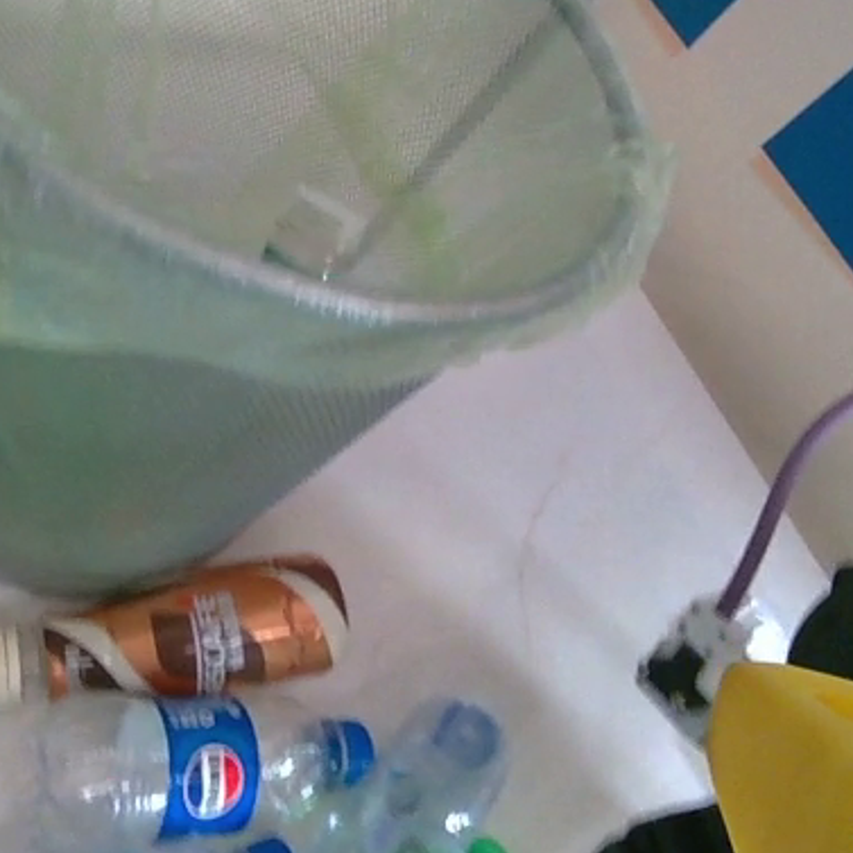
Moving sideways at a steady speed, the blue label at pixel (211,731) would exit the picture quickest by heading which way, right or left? left
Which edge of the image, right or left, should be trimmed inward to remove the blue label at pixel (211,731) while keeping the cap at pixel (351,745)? left
